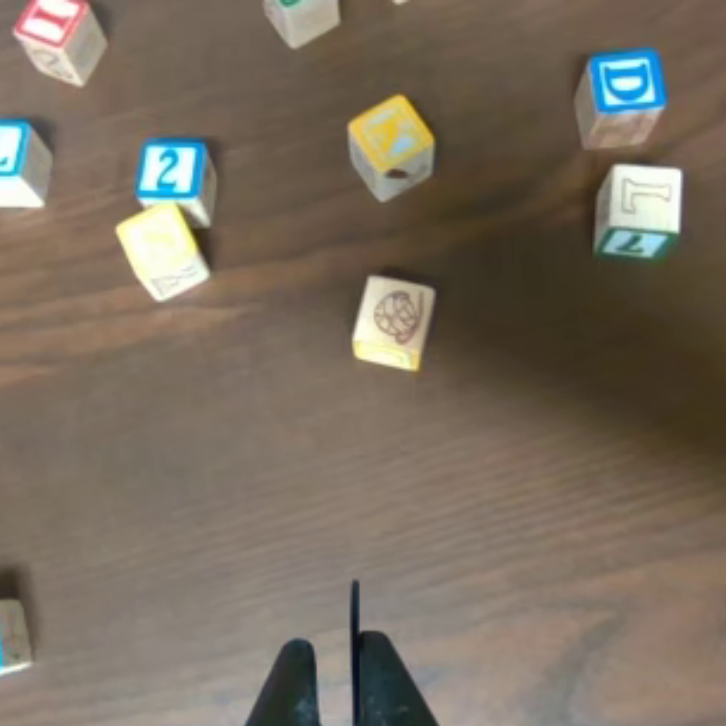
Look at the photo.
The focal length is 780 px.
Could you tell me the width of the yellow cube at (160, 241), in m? 0.029m
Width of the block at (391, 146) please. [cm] 3.6cm
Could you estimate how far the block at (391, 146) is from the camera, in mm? 353mm
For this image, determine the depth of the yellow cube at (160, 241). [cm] 35.1cm
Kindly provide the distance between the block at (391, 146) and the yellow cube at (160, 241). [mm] 114mm
